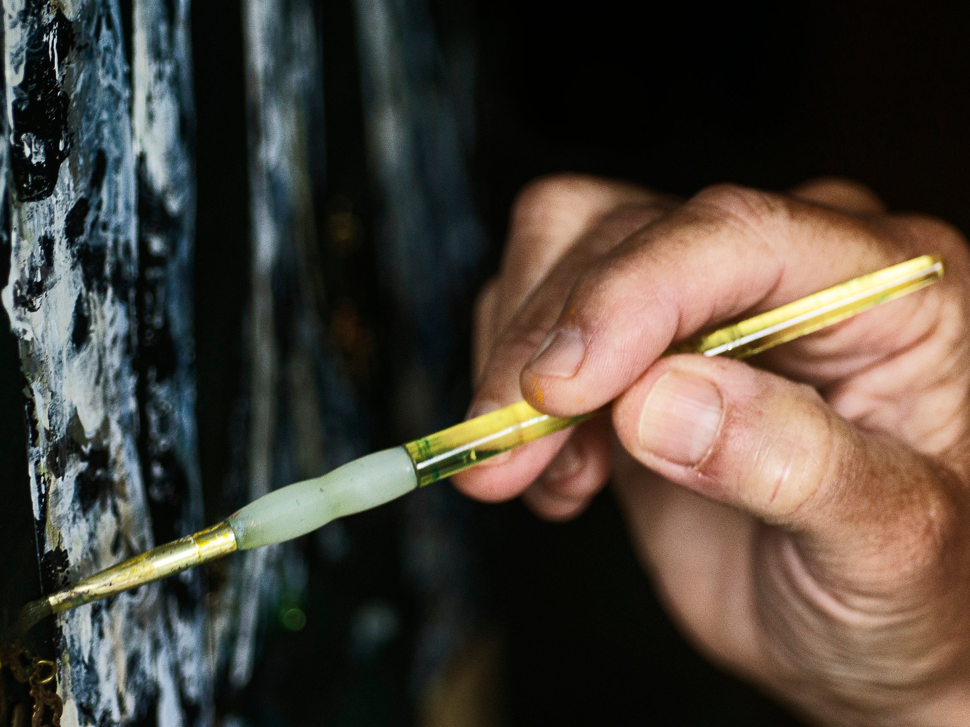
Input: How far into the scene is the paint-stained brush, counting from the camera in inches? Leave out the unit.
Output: 9.5
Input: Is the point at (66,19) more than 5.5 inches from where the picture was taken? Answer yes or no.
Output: yes
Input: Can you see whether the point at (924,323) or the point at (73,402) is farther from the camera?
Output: point at (924,323)
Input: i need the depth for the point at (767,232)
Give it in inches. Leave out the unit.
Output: 10.5
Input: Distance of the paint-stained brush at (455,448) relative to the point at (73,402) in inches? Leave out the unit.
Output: 2.8
